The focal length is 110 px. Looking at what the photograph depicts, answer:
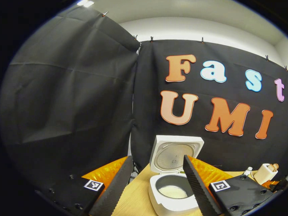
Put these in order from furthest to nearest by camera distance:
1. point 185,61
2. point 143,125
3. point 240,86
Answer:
point 143,125
point 185,61
point 240,86

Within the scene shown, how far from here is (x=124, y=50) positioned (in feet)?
3.210

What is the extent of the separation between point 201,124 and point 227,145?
33.6cm

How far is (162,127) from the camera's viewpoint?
1043 mm

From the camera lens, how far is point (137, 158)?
1.253m

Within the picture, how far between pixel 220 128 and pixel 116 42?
1301 millimetres

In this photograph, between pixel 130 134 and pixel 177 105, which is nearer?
pixel 177 105

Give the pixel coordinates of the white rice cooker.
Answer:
(171, 196)

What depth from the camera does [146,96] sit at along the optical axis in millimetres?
1182

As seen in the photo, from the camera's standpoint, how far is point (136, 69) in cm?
122.8

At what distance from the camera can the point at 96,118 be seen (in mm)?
742

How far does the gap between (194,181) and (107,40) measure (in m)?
1.034

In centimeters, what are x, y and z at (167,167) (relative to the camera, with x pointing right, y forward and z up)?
(11.7, 49.5, -36.6)

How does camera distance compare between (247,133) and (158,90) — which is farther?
(158,90)

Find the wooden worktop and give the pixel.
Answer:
[134,213]

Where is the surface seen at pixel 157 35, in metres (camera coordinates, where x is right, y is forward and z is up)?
(0.137, 1.156, 1.150)

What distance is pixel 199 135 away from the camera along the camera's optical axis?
2.739 feet

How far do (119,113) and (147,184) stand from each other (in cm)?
72.9

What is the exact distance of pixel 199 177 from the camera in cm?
7.8
